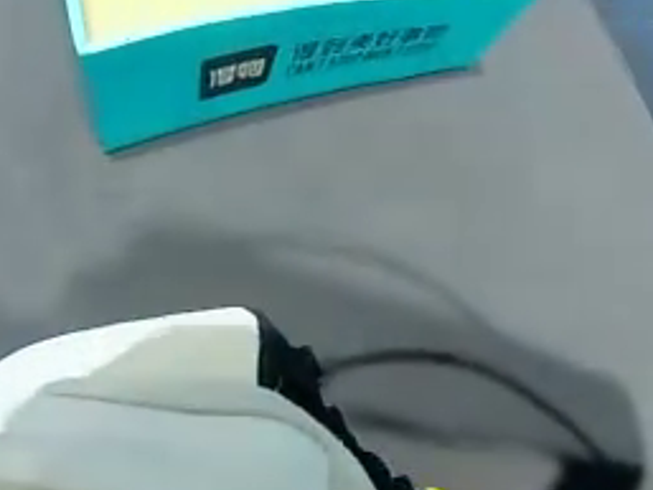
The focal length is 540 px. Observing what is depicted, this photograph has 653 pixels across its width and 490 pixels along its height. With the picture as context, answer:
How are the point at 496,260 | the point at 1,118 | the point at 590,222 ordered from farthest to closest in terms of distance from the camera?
the point at 590,222
the point at 496,260
the point at 1,118

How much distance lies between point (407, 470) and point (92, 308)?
0.280 m

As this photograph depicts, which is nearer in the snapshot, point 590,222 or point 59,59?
point 59,59

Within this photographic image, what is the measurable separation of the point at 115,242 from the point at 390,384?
246mm

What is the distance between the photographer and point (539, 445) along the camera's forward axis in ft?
1.451

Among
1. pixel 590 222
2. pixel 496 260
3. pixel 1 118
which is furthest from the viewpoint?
pixel 590 222

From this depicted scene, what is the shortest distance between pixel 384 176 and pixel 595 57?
1.215ft

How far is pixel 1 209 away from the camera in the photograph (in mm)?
379

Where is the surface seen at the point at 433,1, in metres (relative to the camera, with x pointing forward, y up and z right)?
(0.376, 0.188, 0.076)

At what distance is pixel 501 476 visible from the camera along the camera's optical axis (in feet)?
1.392

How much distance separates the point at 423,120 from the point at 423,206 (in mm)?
89

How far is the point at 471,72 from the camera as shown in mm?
534

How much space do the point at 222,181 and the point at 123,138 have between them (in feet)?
0.293

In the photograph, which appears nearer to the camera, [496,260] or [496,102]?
[496,260]

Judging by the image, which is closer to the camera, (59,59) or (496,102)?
(59,59)

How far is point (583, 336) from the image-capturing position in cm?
48.5

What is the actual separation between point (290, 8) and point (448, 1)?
0.133 metres

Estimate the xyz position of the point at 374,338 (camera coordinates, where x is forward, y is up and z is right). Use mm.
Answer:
(431, -76, 39)

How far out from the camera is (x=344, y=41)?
0.396 meters

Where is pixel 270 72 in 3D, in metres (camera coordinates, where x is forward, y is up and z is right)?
(0.402, 0.134, -0.045)

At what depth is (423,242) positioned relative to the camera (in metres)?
0.465

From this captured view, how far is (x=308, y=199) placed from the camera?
449 mm

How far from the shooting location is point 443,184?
48.6 cm
